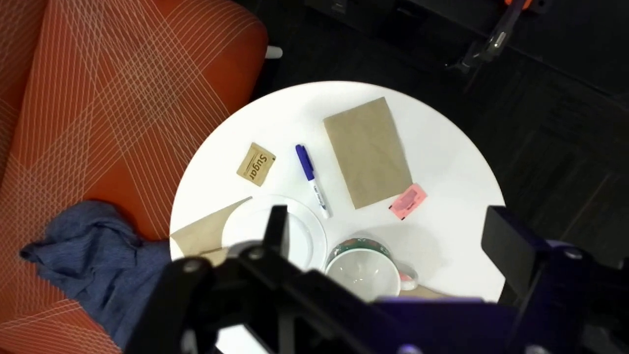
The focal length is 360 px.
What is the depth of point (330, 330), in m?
0.079
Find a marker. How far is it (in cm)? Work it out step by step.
Pixel: (306, 165)
Edges: (298, 144), (328, 218)
Apparent size = √((328 - 298)² + (218 - 144)²) = 80 px
Actual size ≈ 13.7 cm
Depth = focal length × actual size / apparent size = 360 × 13.7 / 80 = 61.6 cm
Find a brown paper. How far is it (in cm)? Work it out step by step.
Pixel: (258, 160)
Edges: (248, 180), (264, 149)
Apparent size = √((264 - 248)² + (180 - 149)²) = 35 px
Actual size ≈ 6.1 cm
Depth = focal length × actual size / apparent size = 360 × 6.1 / 35 = 62.7 cm
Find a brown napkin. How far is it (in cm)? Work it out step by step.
Pixel: (361, 128)
Edges: (353, 108), (386, 198)
Apparent size = √((386 - 353)² + (198 - 108)²) = 96 px
Actual size ≈ 16.2 cm
Depth = focal length × actual size / apparent size = 360 × 16.2 / 96 = 60.8 cm
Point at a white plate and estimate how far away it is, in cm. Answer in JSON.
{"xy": [245, 225], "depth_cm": 64.1}
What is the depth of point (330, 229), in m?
0.637
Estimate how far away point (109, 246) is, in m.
0.894
